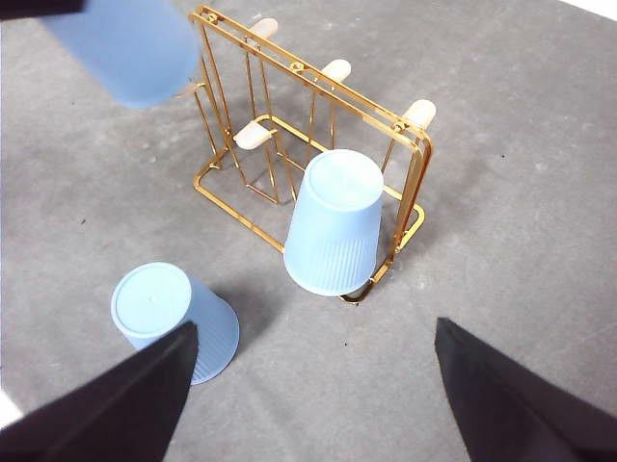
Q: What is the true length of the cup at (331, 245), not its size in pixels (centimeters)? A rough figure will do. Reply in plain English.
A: 12 centimeters end to end.
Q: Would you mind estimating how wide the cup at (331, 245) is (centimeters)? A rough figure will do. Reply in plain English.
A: Just about 6 centimeters.
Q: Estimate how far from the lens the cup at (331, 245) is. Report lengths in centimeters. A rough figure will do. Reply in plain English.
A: Its depth is about 31 centimeters.
